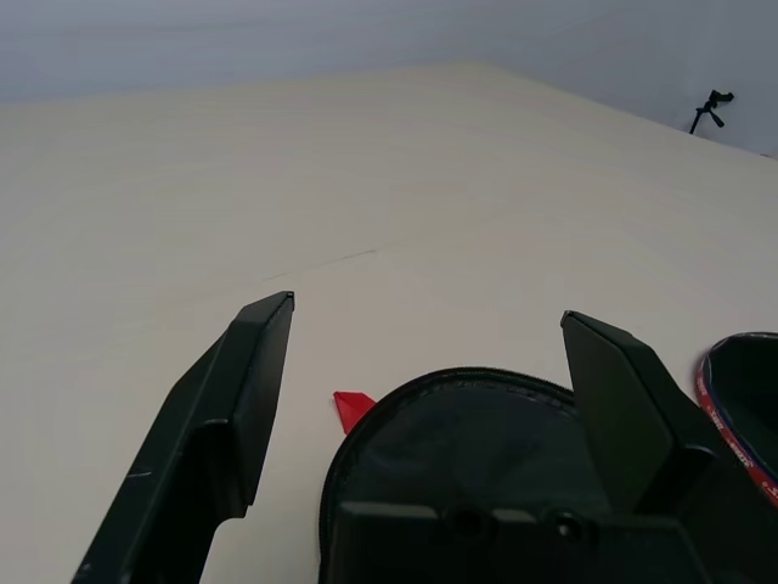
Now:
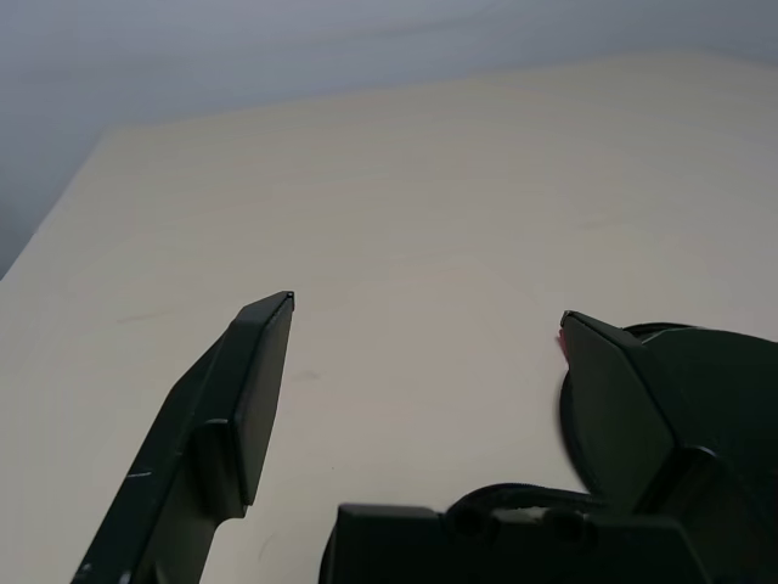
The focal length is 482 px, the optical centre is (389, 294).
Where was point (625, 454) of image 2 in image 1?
on the gripper
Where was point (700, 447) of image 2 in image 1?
on the gripper
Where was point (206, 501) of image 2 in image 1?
on the gripper
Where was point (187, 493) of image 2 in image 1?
on the gripper
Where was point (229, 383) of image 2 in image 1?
on the gripper
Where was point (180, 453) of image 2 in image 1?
on the gripper
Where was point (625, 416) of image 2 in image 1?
on the gripper
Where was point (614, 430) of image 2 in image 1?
on the gripper
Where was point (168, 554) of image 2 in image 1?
on the gripper
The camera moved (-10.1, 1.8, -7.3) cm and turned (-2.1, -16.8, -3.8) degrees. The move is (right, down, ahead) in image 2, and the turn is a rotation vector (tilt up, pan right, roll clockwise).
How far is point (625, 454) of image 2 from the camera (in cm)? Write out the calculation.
Same point in image 1: it moves with the camera, so can't triangulate
Depth by eye ≈ 9.2 cm
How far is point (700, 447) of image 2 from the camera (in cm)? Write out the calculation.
Same point in image 1: it moves with the camera, so can't triangulate
Depth by eye ≈ 7.6 cm
